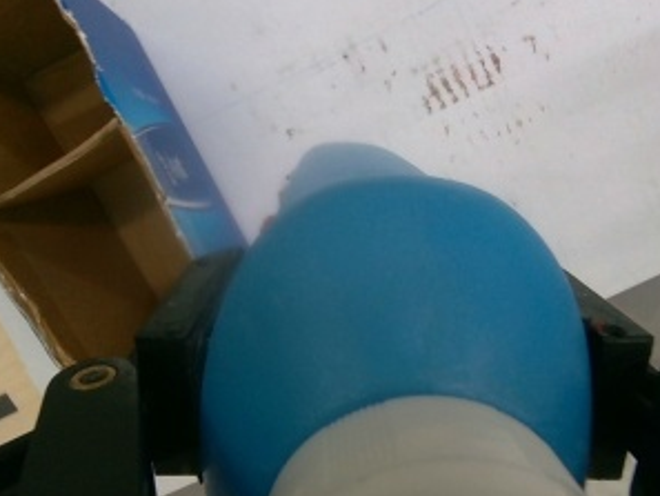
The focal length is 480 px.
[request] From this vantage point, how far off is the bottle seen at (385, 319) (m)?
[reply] Somewhere near 0.067 m.
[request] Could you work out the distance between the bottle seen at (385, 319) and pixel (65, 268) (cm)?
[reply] Looks like 30.7 cm.
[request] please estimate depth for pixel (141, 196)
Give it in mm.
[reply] Its depth is about 409 mm.
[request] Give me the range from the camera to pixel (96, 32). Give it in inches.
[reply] That's 10.5 in.
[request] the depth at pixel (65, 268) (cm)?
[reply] Maybe 31.4 cm.
